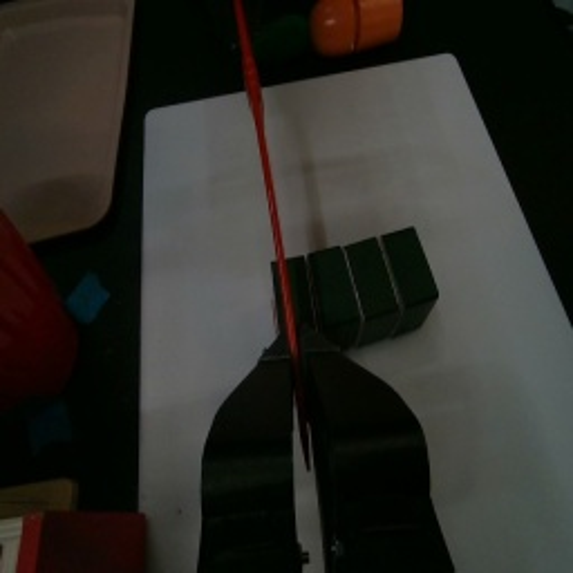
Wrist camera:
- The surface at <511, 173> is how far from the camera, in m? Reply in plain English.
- I'd say 0.235 metres.
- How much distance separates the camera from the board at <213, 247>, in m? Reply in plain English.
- Maybe 0.226 metres.
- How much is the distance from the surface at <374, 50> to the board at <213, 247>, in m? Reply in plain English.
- 0.190 metres
